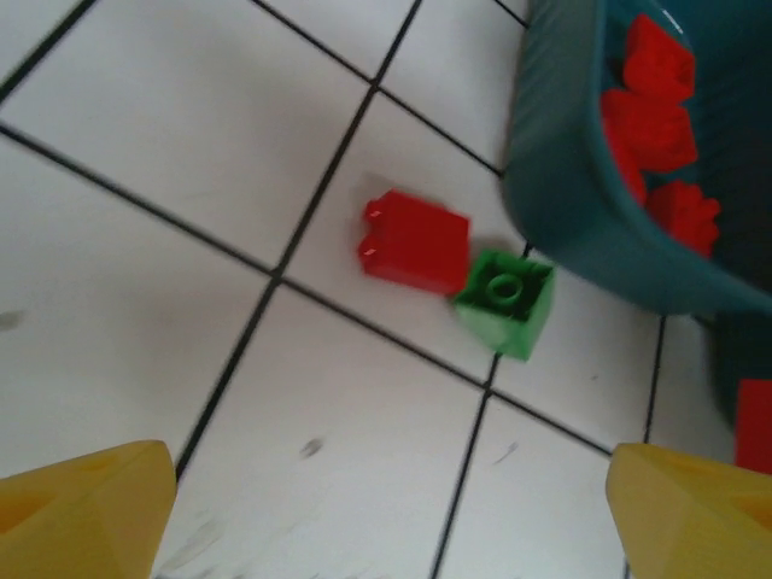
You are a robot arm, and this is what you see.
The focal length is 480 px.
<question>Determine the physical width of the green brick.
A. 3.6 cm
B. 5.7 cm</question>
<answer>A</answer>
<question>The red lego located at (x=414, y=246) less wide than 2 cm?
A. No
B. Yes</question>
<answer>A</answer>
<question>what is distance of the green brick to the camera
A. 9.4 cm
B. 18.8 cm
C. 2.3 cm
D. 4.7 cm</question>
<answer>B</answer>
